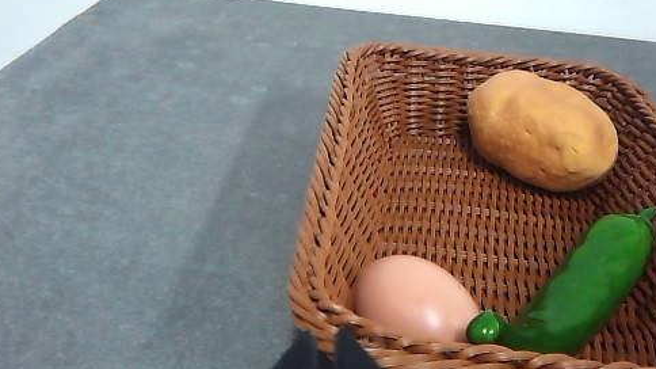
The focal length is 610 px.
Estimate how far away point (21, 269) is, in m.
0.30
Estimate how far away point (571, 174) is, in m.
0.35
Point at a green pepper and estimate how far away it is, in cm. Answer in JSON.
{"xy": [576, 288], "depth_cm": 26.7}
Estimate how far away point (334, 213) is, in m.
0.26
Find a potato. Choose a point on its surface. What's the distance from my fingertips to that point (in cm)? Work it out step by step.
Where the fingertips would meet: pixel (330, 348), depth ~ 12.3 cm
Potato: pixel (541, 130), depth ~ 35.1 cm
Ahead = object depth - fingertip depth = 35.1 - 12.3 = 22.8 cm
Right of the fingertips ~ 12.1 cm
Down from the fingertips ~ -6.9 cm
Distance = sqrt(ahead**2 + right**2 + down**2) = sqrt(22.8**2 + 12.1**2 + (-6.9)**2) = 26.7 cm
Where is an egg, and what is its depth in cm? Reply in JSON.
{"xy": [415, 296], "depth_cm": 24.1}
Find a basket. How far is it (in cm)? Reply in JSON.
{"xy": [424, 118], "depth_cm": 43.4}
